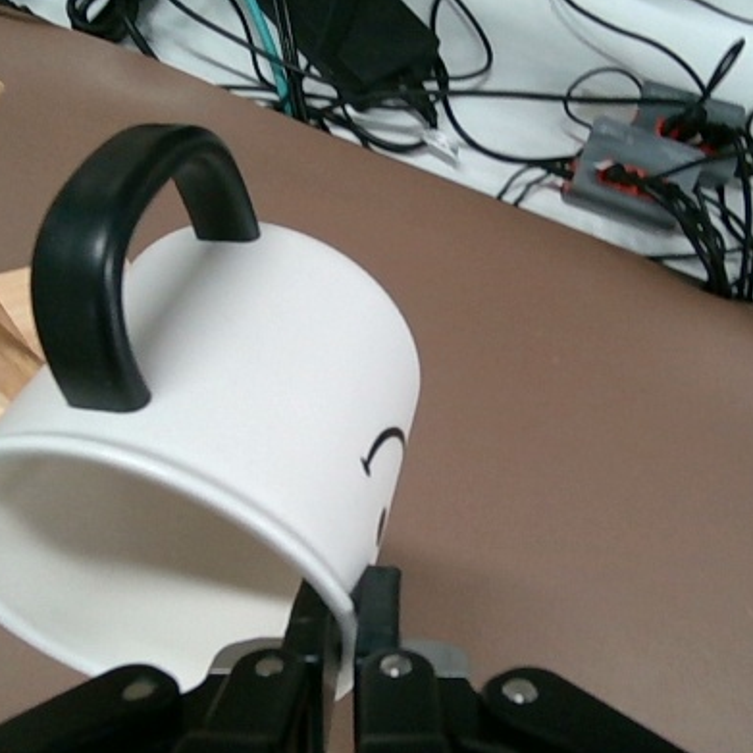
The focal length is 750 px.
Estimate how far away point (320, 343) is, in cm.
16.0
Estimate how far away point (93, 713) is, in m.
0.105
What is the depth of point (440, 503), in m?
0.481
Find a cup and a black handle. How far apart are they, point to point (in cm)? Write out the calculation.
Cup: pixel (195, 461), depth ≈ 12.4 cm
Black handle: pixel (93, 216), depth ≈ 11.8 cm
Gap in the image plane ≈ 4.2 cm
Depth gap = 12.4 − 11.8 = 0.6 cm
Distance = √(gap in the image plane² + depth gap²) = √(4.2² + 0.6²) = 4.2 cm
